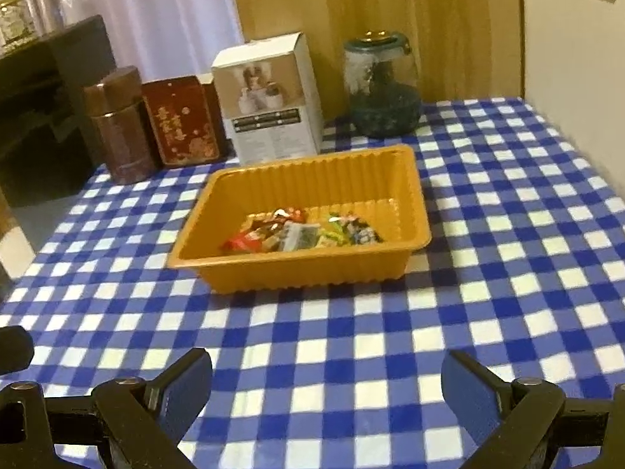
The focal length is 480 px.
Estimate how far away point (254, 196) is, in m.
0.656
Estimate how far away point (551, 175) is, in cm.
62.3
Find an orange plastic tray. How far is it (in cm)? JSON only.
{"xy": [328, 179], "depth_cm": 63.4}
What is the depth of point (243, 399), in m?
0.413
